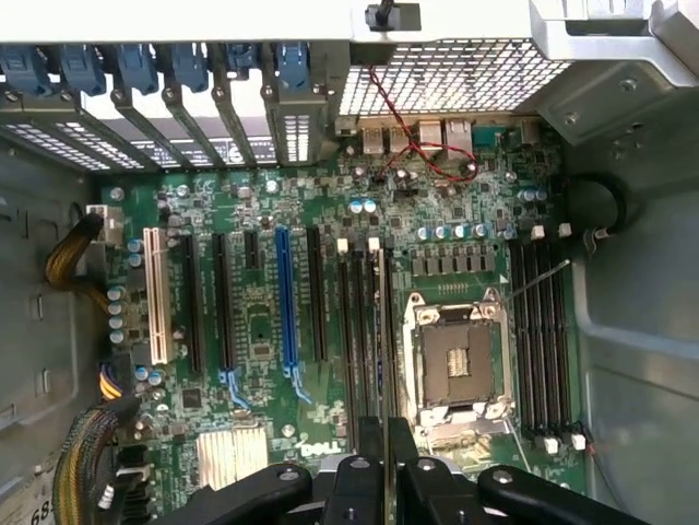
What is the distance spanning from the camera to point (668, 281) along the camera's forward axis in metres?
0.233

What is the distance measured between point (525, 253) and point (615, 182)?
71mm

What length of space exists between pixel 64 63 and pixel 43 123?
3.9 cm

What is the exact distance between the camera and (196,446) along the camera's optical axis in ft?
0.927

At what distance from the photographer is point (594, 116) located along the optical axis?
0.753ft

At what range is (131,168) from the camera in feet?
0.888

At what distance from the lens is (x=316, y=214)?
29.4 cm

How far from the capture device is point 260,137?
9.09 inches

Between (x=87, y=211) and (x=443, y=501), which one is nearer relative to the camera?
(x=443, y=501)

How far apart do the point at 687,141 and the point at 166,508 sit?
36.9 centimetres

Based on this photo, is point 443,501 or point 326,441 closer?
point 443,501

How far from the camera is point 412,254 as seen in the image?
30.0 centimetres

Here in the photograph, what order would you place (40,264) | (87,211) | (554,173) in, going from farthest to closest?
(554,173) > (87,211) > (40,264)

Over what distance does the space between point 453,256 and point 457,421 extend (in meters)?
0.115

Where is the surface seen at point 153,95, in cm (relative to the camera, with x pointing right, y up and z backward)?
(-8.2, 7.2, -17.8)

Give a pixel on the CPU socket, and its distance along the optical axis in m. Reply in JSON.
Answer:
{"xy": [459, 362], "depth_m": 0.302}

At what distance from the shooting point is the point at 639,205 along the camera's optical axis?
0.250 metres

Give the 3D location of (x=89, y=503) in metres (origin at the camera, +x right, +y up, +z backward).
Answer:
(-0.123, -0.112, -0.201)
